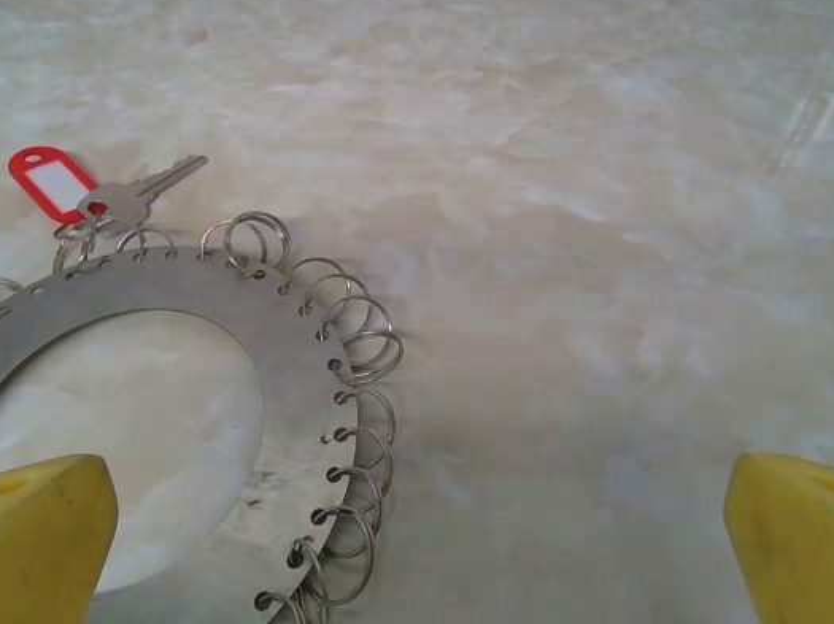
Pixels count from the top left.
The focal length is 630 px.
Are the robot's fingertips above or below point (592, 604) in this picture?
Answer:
above
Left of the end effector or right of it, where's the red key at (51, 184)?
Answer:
left
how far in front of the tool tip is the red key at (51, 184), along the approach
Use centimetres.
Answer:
around 16.7 cm
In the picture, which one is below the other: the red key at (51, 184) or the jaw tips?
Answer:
the jaw tips
